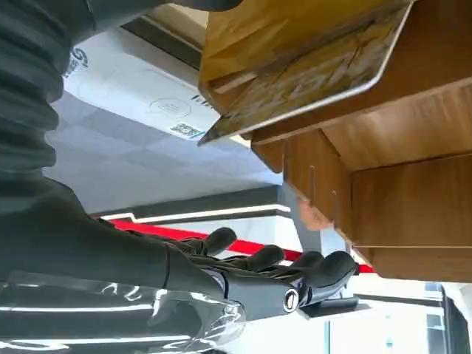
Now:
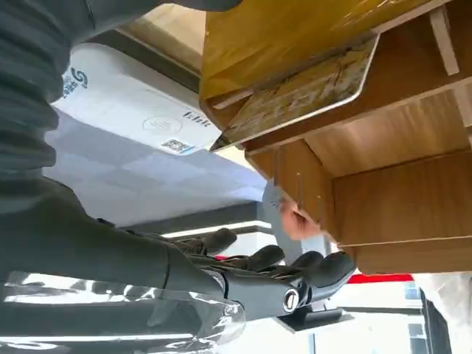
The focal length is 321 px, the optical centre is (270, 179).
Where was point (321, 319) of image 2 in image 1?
[337, 307]
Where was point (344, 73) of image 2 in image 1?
[362, 53]
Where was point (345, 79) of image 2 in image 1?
[362, 60]
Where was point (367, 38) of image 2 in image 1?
[396, 9]
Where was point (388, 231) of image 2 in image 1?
[410, 234]
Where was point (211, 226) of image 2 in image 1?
[231, 208]
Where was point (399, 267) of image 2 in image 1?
[420, 272]
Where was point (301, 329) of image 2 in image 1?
[316, 316]
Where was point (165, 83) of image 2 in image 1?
[169, 62]
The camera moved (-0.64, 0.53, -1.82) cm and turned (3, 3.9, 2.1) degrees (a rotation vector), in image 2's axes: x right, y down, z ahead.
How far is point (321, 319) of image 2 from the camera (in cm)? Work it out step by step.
Match in image 1: (337, 307)
Lens distortion: small
Corrected for the turn = (337, 307) rotated by (-3, -3.9, -2.1) degrees = (321, 323)
Parallax in y = 323 - 319 = 4 px, too small to triangulate
Estimated depth ~ 115.0 cm
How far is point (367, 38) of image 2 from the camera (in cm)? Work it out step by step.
Match in image 1: (396, 9)
Lens distortion: small
Corrected for the turn = (396, 9) rotated by (-3, -3.9, -2.1) degrees = (363, 30)
Parallax in y = 30 - 38 = -8 px, too small to triangulate
Estimated depth ~ 10.6 cm
